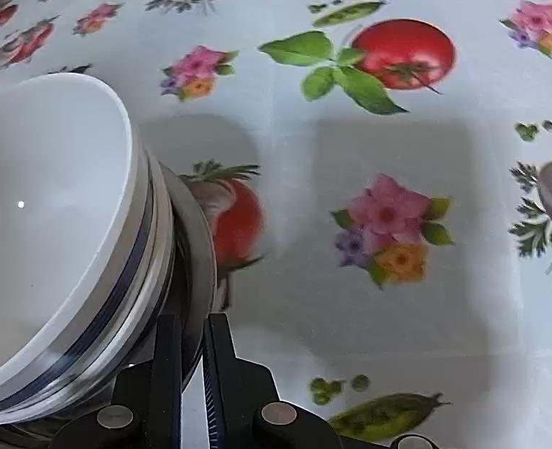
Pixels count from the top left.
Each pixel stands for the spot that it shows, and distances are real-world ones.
Quick check: how far is the spot at x=327, y=265 from the spot at x=212, y=49?
About 190 millimetres
Is the spot at x=327, y=265 less than 90 millimetres away from where the picture was taken?
No
300 millimetres — is the spot at x=504, y=319 closer than that to the camera?
Yes
